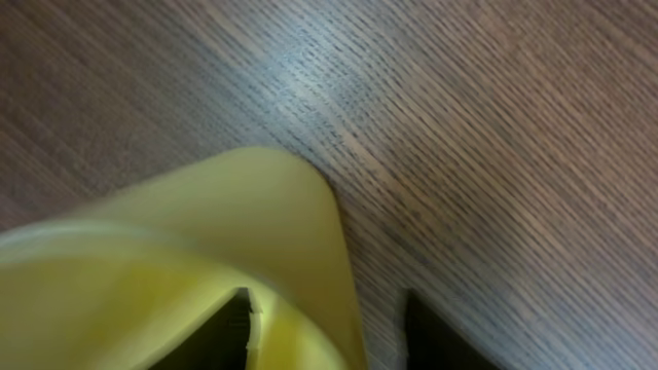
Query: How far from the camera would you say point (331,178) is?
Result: ~13.5 cm
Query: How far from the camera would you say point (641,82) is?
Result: ~12.1 cm
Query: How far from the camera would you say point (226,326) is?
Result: ~7.1 cm
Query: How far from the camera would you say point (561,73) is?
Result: ~12.3 cm
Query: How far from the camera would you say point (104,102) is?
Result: ~14.0 cm
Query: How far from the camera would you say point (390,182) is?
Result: ~13.2 cm
